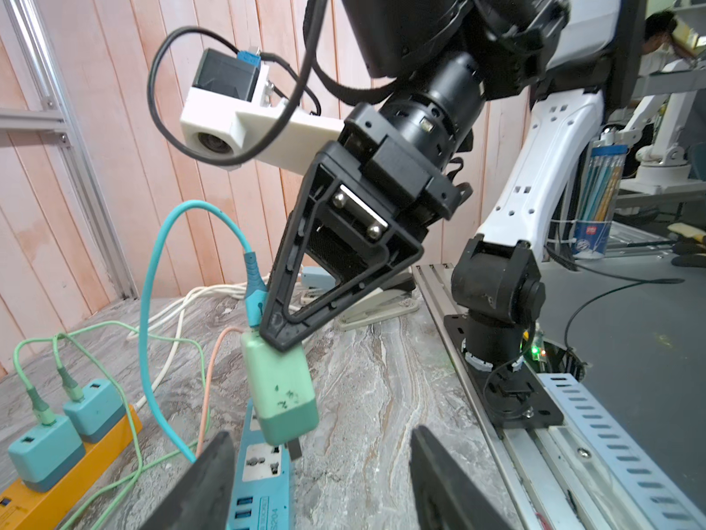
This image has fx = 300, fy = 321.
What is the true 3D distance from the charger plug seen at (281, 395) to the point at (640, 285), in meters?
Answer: 0.675 m
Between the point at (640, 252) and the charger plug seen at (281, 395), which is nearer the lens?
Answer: The charger plug seen at (281, 395)
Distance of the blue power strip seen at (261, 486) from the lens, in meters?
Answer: 0.238 m
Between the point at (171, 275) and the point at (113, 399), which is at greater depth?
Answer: The point at (171, 275)
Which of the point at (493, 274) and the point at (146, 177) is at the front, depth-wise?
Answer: The point at (493, 274)
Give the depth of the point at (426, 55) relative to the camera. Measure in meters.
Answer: 0.168 m
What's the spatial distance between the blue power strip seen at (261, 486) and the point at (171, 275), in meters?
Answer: 0.608 m
